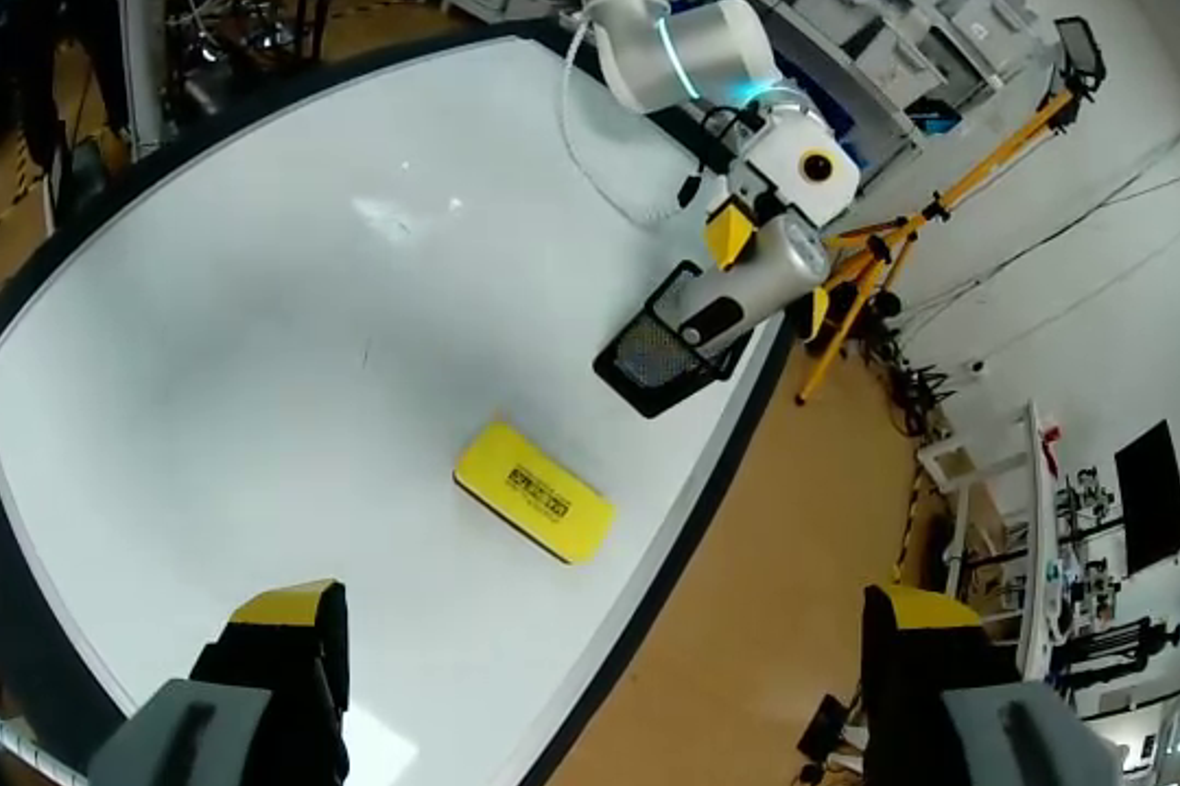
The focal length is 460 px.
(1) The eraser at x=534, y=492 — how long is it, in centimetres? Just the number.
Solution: 11.3
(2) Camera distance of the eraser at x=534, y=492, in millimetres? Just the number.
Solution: 298
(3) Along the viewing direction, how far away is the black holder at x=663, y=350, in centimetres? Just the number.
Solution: 32.9
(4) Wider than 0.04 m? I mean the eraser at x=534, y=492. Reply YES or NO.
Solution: YES
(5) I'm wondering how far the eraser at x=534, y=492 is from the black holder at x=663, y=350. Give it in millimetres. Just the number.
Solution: 135
